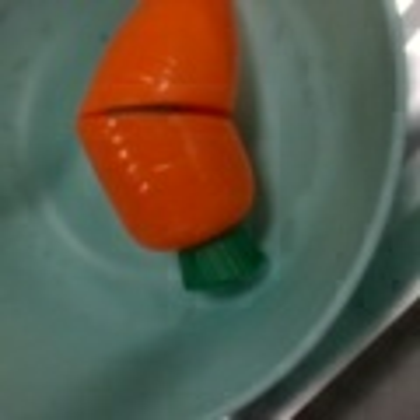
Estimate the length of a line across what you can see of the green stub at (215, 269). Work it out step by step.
Physical span ≈ 1.9 cm
Edges: (188, 282), (261, 250)
Apparent span = √((261 - 188)² + (282 - 250)²) = 80 px
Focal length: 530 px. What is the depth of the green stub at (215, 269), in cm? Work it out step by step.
Distance from the camera = focal length × physical span / apparent span = 530 × 1.9 / 80 = 12.6 cm
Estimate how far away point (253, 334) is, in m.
0.11
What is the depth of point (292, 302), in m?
0.11
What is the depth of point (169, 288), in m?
0.14
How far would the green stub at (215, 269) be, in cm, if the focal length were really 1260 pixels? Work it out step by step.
Distance from the camera = focal length × physical span / apparent span = 1260 × 1.9 / 80 = 29.9 cm
